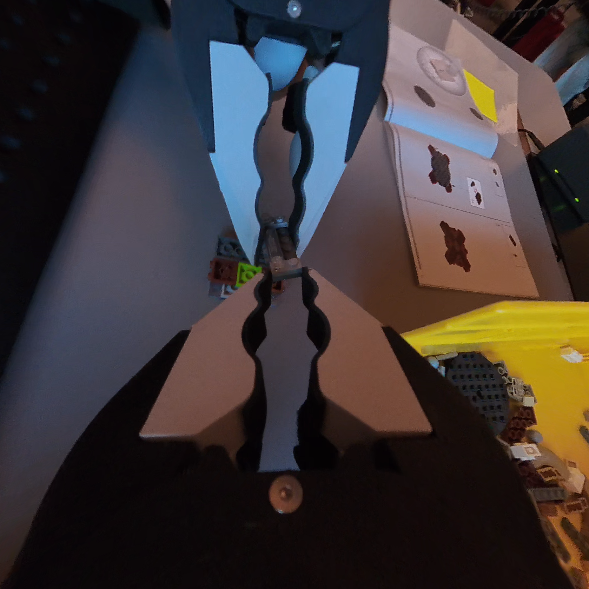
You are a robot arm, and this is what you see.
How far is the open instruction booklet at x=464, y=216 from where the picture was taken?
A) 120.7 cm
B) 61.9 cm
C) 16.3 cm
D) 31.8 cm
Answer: D) 31.8 cm
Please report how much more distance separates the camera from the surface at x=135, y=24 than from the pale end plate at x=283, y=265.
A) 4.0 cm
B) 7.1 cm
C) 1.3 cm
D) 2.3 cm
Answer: B) 7.1 cm
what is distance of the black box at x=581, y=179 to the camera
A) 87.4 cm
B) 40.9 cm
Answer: B) 40.9 cm
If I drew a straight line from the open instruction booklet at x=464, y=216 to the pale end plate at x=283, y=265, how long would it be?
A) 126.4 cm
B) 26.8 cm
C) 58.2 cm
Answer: B) 26.8 cm
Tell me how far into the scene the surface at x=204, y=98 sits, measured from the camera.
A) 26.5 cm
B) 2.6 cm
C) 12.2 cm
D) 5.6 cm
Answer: C) 12.2 cm
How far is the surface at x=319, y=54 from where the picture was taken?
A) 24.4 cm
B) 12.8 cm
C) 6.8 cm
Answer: B) 12.8 cm
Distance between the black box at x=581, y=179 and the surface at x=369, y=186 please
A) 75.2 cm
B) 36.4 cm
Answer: B) 36.4 cm
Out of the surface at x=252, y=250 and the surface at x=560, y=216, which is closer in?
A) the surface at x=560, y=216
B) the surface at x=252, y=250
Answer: B) the surface at x=252, y=250
